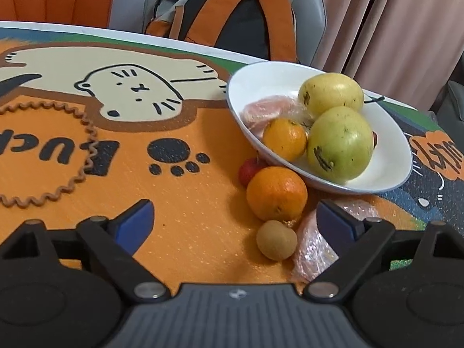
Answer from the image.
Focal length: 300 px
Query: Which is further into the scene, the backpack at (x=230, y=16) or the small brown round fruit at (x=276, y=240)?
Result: The backpack
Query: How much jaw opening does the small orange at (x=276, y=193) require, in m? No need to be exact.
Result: 0.04 metres
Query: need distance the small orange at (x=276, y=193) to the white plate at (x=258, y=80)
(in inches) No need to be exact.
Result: 6 inches
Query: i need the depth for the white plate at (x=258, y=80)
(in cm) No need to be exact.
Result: 32 centimetres
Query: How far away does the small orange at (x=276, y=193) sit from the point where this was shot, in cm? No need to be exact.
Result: 20 centimetres
